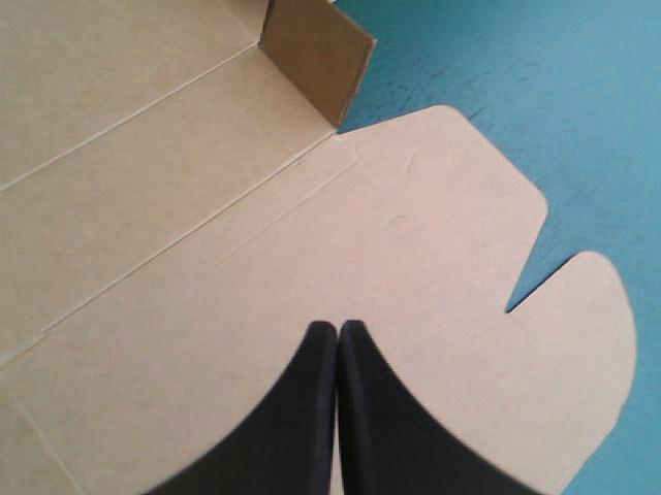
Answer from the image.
What's the camera's distance to point <125, 289>?
A) 33 cm B) 50 cm C) 76 cm
A
Is distance camera to point <24, 292> smaller than 60 cm?
A) No B) Yes
B
Point <617, 128> is less than 20 cm from camera, true?
A) No B) Yes
A
